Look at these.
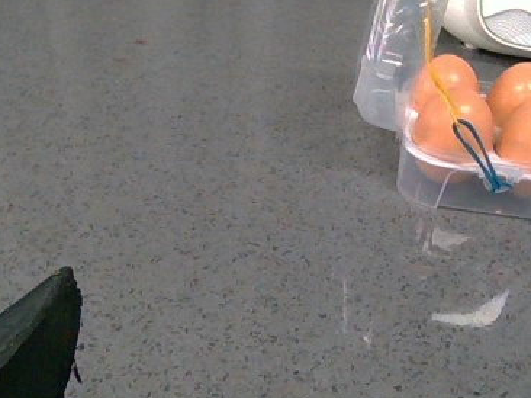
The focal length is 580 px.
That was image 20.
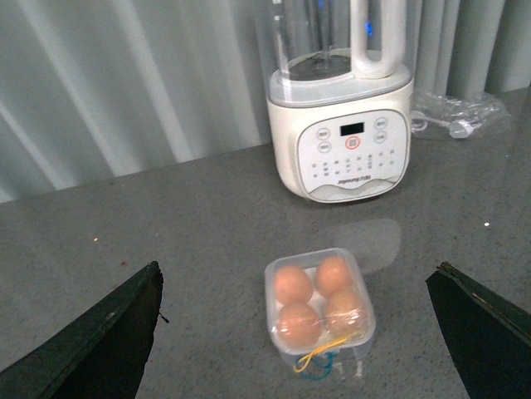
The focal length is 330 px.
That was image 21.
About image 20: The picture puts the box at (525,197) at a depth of thirty-one centimetres.
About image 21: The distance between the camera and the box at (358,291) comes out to thirty-one centimetres.
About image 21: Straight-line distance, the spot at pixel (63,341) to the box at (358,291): twenty-eight centimetres.
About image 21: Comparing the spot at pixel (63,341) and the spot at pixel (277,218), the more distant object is the spot at pixel (277,218).
